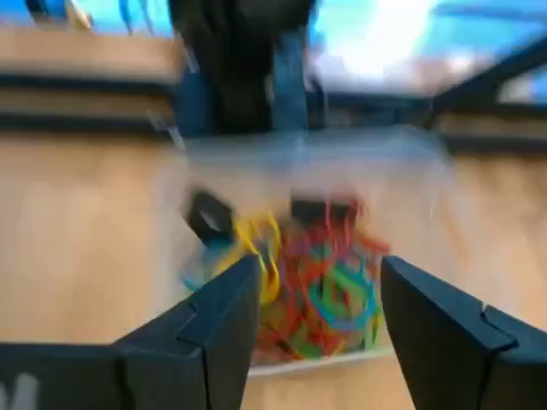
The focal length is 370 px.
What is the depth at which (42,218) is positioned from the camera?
275mm

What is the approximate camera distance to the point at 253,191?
30.2 cm

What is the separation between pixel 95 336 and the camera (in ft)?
0.76

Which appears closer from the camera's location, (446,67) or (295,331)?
(295,331)

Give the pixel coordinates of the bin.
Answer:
[416, 146]

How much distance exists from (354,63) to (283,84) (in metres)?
0.12

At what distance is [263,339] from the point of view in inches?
8.37

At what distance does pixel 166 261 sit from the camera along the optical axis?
264mm

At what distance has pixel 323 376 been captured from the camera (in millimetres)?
231

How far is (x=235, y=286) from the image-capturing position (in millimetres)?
82

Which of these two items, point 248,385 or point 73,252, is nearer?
point 248,385

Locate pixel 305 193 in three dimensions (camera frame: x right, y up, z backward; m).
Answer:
(0.027, 0.010, -0.305)

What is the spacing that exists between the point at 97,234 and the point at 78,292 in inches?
1.76

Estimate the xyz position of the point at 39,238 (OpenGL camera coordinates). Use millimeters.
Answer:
(-169, -24, -266)

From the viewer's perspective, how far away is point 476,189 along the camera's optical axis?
1.062 ft

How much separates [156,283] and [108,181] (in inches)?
3.88

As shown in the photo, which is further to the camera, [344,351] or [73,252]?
[73,252]

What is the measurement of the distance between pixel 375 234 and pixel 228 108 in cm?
15.4
